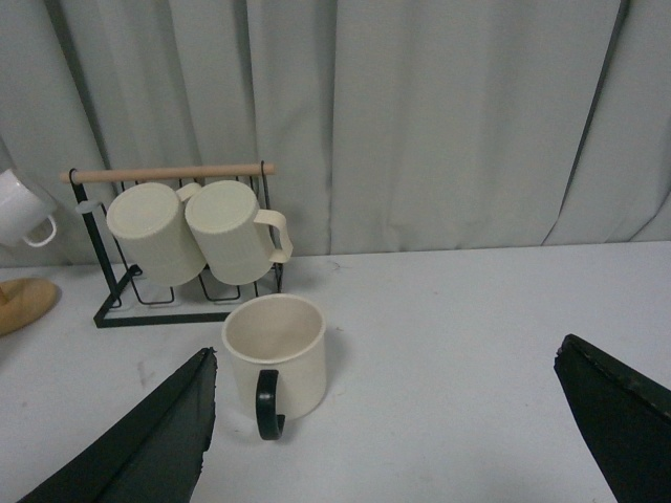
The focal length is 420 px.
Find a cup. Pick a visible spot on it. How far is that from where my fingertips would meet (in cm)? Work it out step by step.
Where the fingertips would meet: pixel (368, 350), depth ≈ 10.0 cm
Cup: pixel (274, 334), depth ≈ 44.3 cm
Ahead = object depth - fingertip depth = 44.3 - 10.0 = 34.3 cm
Right of the fingertips ≈ -7.3 cm
Down from the fingertips ≈ 6.0 cm
Total distance = √(ahead² + right² + down²) = √(34.3² + (-7.3)² + 6.0²) = 35.6 cm
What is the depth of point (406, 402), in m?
0.41
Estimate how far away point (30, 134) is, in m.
0.50
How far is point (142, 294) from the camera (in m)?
0.55
